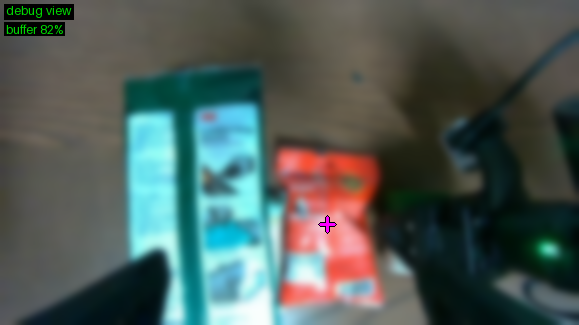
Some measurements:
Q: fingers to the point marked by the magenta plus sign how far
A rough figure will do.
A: ~20 cm
